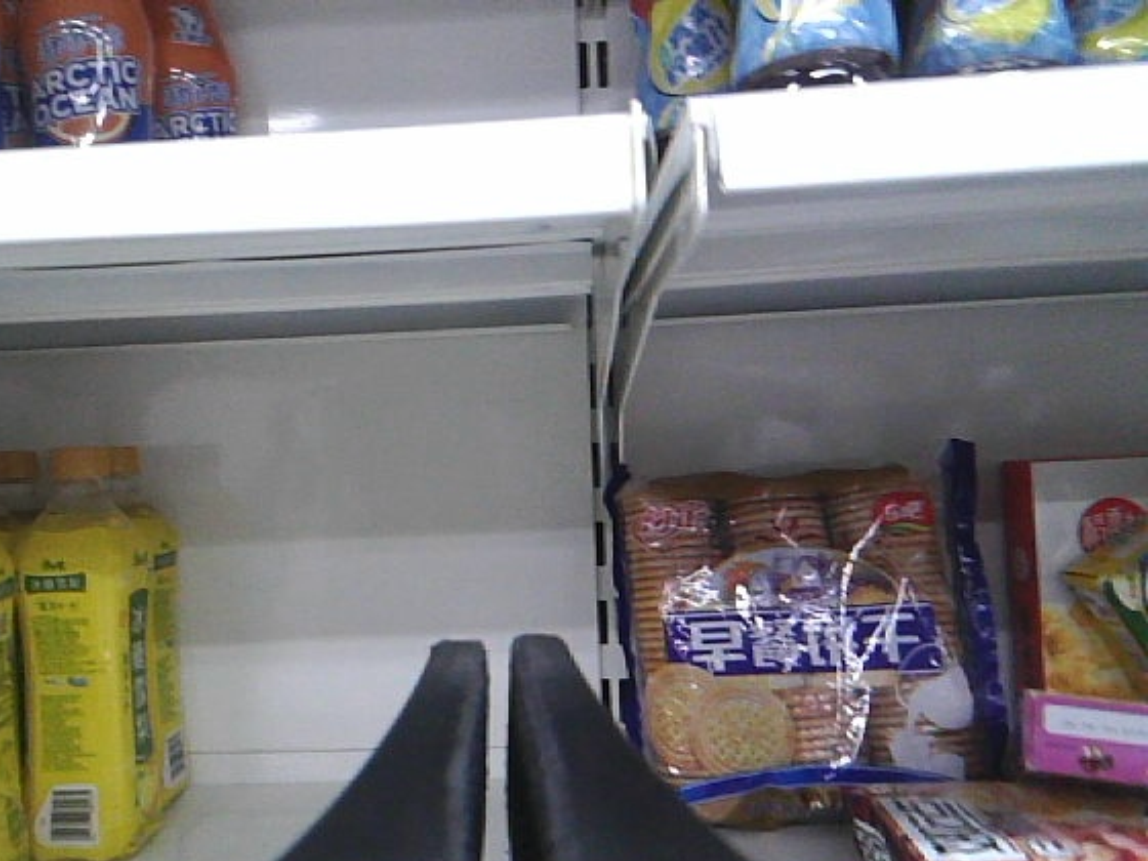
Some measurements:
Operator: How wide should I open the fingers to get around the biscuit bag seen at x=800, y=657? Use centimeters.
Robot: Approximately 17.1 centimeters
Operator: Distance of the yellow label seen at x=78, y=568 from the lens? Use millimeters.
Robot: Approximately 525 millimeters
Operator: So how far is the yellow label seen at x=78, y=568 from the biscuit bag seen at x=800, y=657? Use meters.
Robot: Approximately 0.377 meters
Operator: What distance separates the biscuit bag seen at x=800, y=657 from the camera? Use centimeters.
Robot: Approximately 53.0 centimeters
